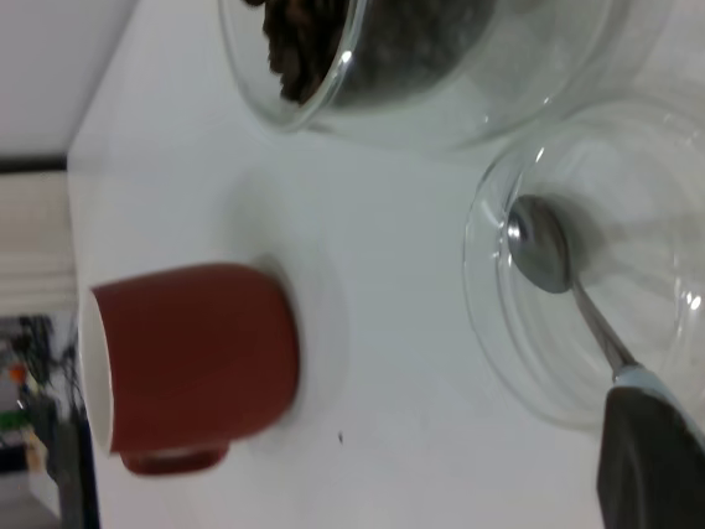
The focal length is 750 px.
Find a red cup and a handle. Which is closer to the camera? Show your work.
Red cup: at (191, 354), depth ≈ 33.5 cm
Handle: at (150, 463), depth ≈ 39.4 cm
Depths: 33.5 < 39.4
Closer: red cup
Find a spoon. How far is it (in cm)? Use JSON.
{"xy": [535, 234], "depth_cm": 20.8}
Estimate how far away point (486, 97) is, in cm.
23.4
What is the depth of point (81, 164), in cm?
84.9
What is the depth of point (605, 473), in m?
0.127
